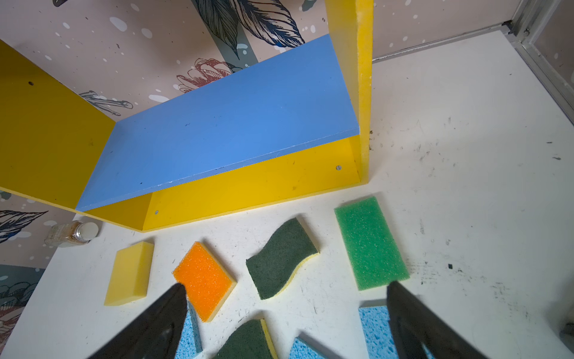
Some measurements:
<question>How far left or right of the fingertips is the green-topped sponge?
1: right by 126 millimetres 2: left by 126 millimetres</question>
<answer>1</answer>
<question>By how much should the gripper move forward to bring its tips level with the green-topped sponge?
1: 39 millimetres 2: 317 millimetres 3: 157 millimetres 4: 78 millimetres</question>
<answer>3</answer>
